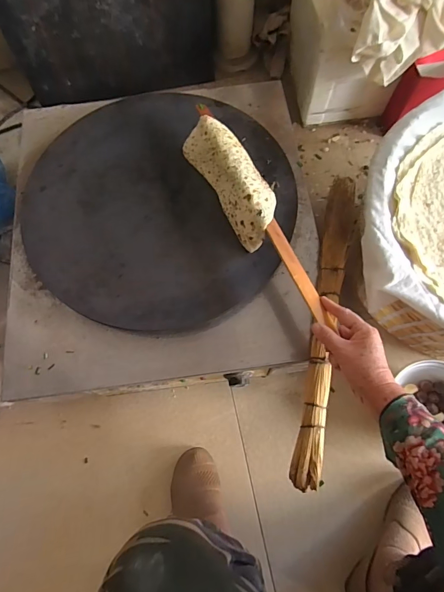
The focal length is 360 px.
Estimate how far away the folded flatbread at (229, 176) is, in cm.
64.5
